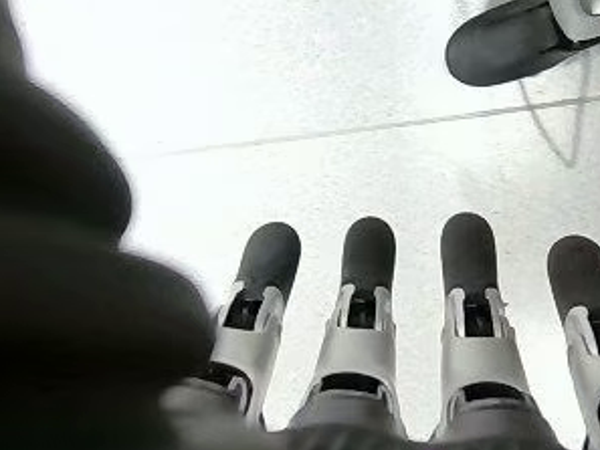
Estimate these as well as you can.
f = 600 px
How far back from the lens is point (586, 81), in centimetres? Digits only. 47.9
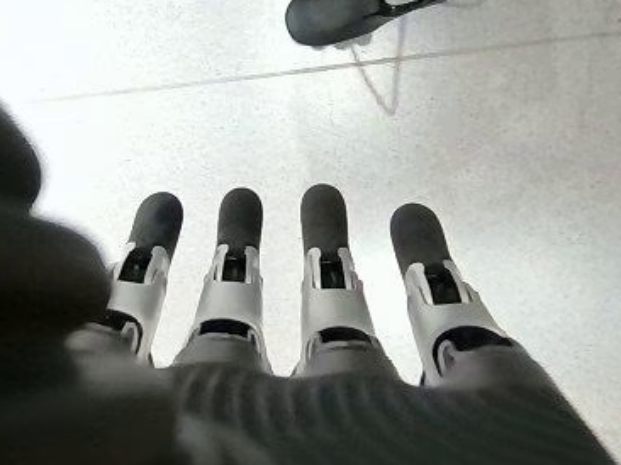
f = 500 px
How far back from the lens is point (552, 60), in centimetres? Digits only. 50.4
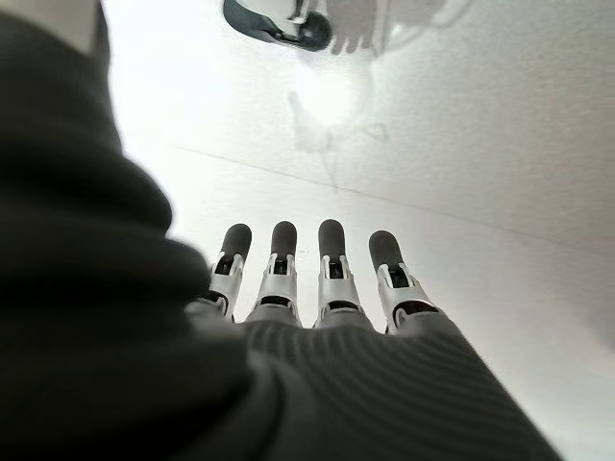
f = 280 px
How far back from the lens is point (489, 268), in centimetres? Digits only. 63.4
